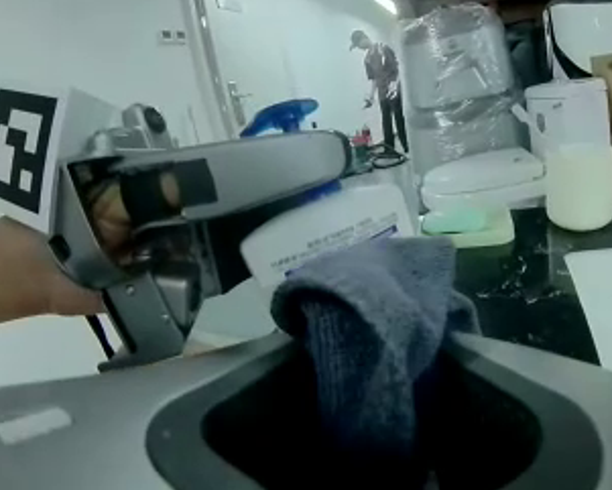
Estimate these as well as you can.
1. Which is at a greater distance from the camera, the dark grey-blue cloth seen at x=364, y=324 or point x=194, y=312?
[A] point x=194, y=312
[B] the dark grey-blue cloth seen at x=364, y=324
[A]
2. Estimate depth: point x=310, y=47.
[A] 536.2 cm
[B] 278.6 cm
[B]
3. depth of point x=263, y=21
[A] 223.6 cm
[B] 464.9 cm
[A]
4. hey which is further back, point x=273, y=102 or point x=271, y=194
[A] point x=271, y=194
[B] point x=273, y=102
[B]
5. What's the z-distance of point x=527, y=39 from the camera?
[A] 985.3 cm
[B] 127.4 cm
[C] 251.9 cm
[D] 498.2 cm
[B]
6. Judging from the image, how far is point x=527, y=39 from the dark grey-blue cloth seen at x=364, y=324?
[A] 216.8 cm
[B] 317.2 cm
[A]
7. What's the camera depth reading for point x=151, y=210?
[A] 22.1 cm
[B] 14.0 cm
[B]
